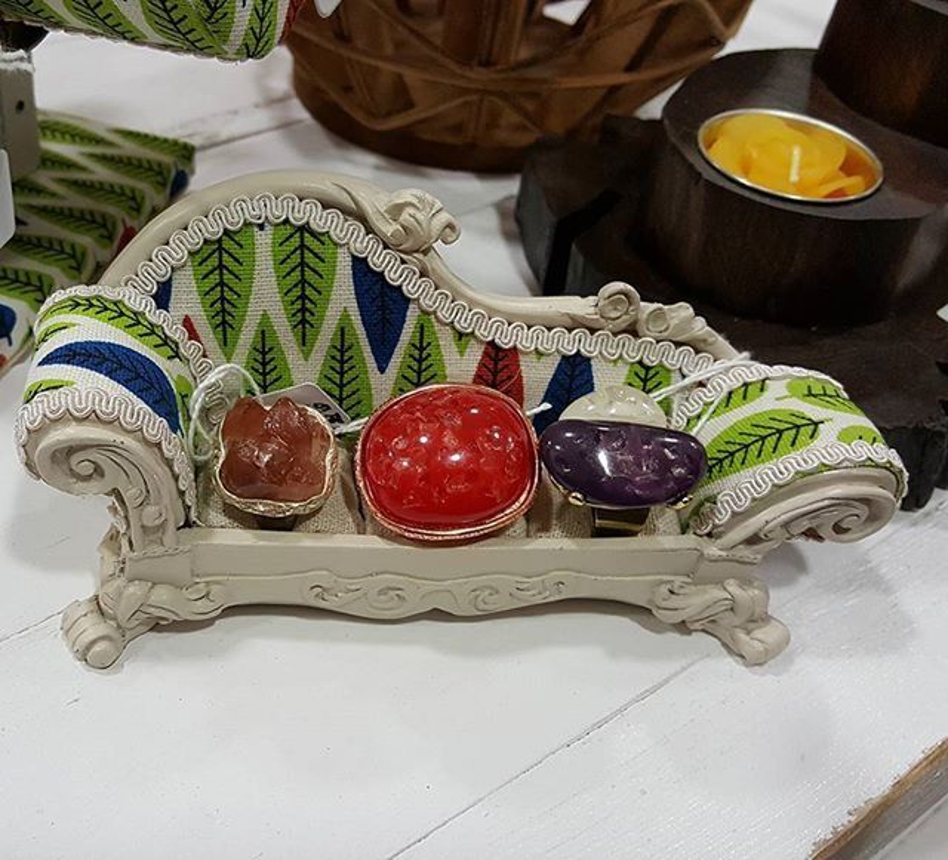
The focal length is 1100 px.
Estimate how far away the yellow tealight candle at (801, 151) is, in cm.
22.5
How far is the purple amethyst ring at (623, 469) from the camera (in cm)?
17.0
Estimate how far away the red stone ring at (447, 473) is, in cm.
17.6
